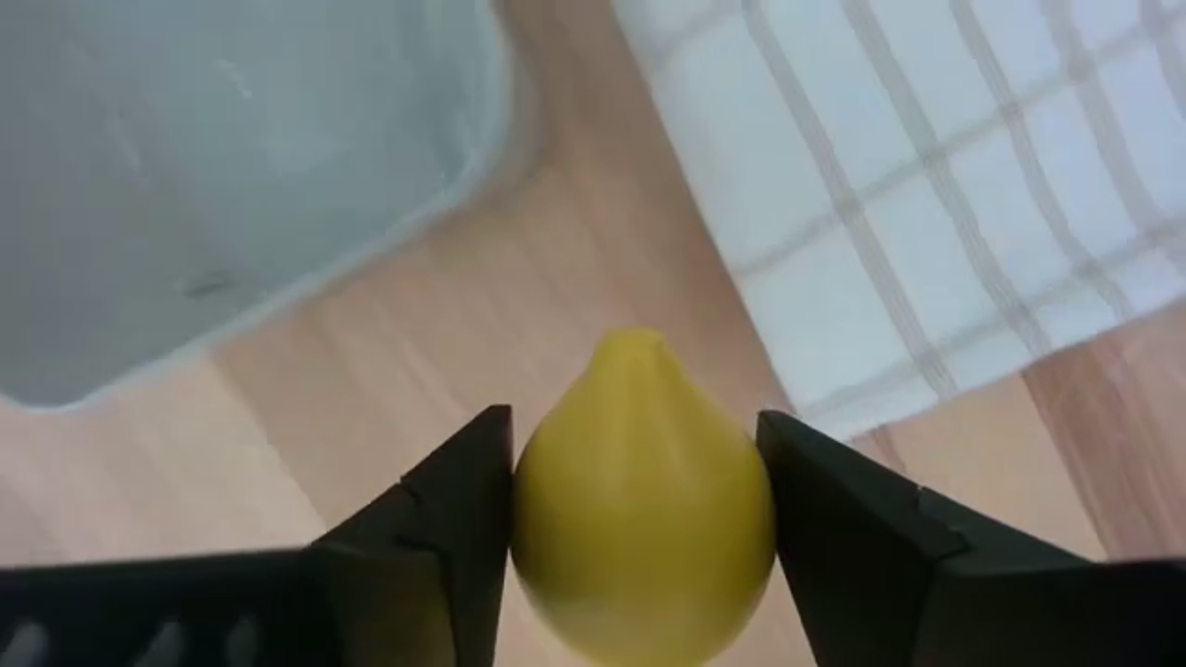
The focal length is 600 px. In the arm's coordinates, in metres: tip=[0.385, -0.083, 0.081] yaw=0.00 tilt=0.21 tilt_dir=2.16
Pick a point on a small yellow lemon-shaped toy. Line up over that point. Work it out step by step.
Small yellow lemon-shaped toy: at (642, 499)
Spot straight below the gripper: (653, 443)
Offset right in the image ~ -0.001 m
Offset up in the image ~ 0.003 m
Image right, in the arm's axes = (cos(yaw), sin(yaw)) = (cos(0.00), sin(0.00)) = (1.000, 0.000)
Image up, in the arm's axes = (-sin(yaw), cos(yaw)) = (0.000, 1.000)
Move = offset right * image right + offset up * image up = -0.001 * (1.000, 0.000) + 0.003 * (0.000, 1.000) = (-0.001, 0.003) m
New position = tip + move = (0.385, -0.083) + (-0.001, 0.003) = (0.384, -0.080) m
Length of the move = sqrt((-0.001)**2 + 0.003**2) = 0.003 m
Lined up to begin with (within 0.02 m)? 0.003 < 0.02, so yes
